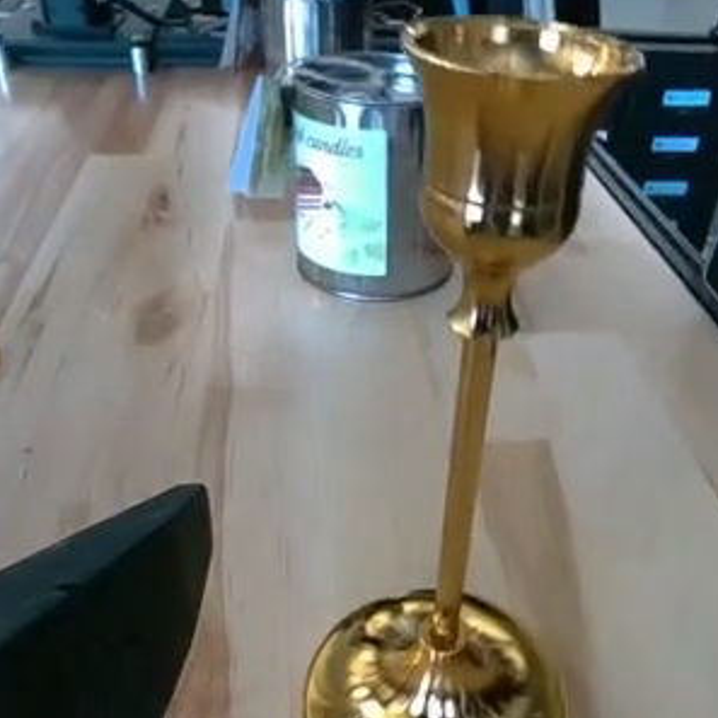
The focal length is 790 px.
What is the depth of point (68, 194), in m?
0.443
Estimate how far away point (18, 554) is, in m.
0.234
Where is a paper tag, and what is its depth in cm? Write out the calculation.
Position in the image: (339, 153)
Edges: (340, 129), (340, 271)
Size in the image = 271 − 129 = 142 px
True size ≈ 6.3 cm
Distance = focal length × true size ÷ size in the image = 790 × 6.3 ÷ 142 = 35.0 cm
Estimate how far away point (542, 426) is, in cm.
29.6
